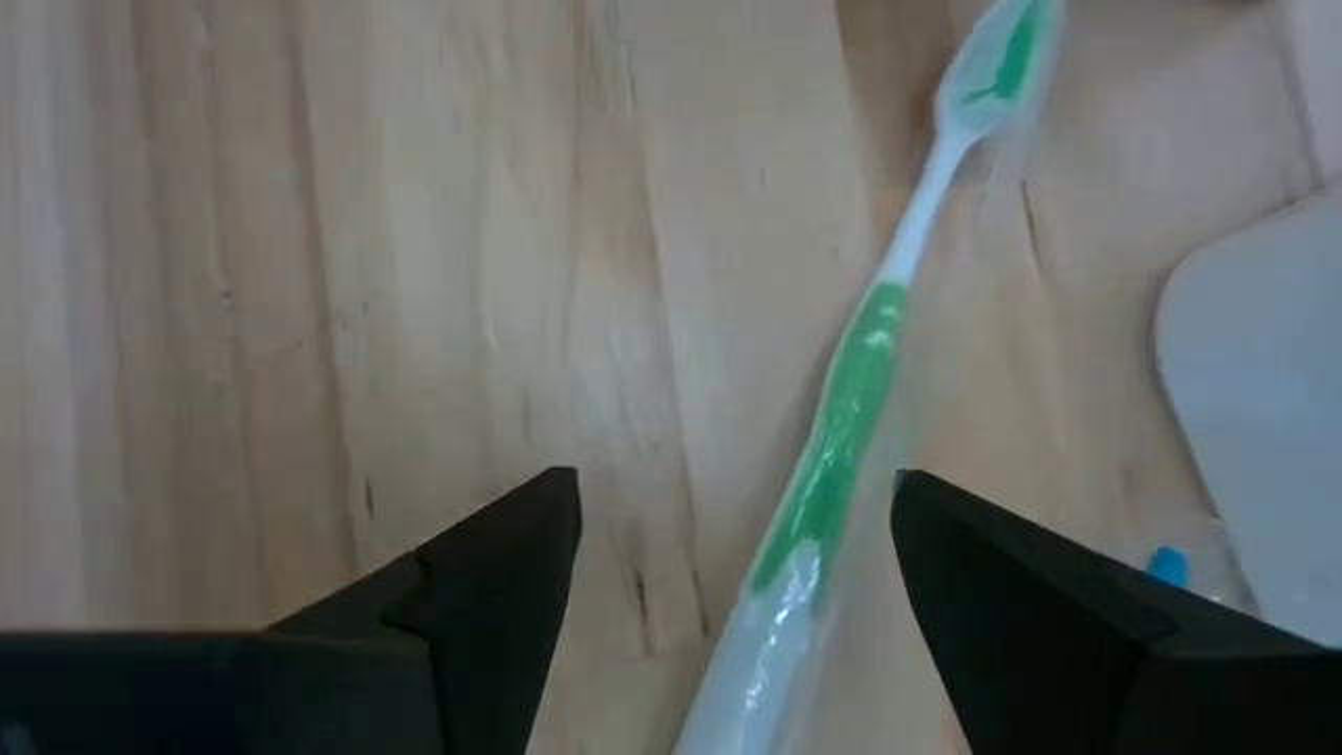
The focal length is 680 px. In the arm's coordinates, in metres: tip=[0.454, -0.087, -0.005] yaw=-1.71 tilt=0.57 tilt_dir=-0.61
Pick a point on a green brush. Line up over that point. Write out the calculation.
Green brush: pixel (850, 420)
Going straight down, the gripper lands at: (718, 495)
Offset right in the picture ≈ 0.023 m
Offset up in the picture ≈ 0.013 m
Picture right, in the arm's axes = (cos(yaw), sin(yaw)) = (cos(-1.71), sin(-1.71)) = (-0.139, -0.990)
Picture up, in the arm's axes = (-sin(yaw), cos(yaw)) = (0.990, -0.139)
Move = offset right × picture right + offset up × picture up = 0.023 × (-0.139, -0.990) + 0.013 × (0.990, -0.139) = (0.010, -0.025) m
New position = tip + move = (0.454, -0.087) + (0.010, -0.025) = (0.464, -0.112) m
Length of the move = √(0.010² + (-0.025)²) = 0.027 m
Lined up already (within 0.02 m)? 0.027 ≥ 0.02, so no
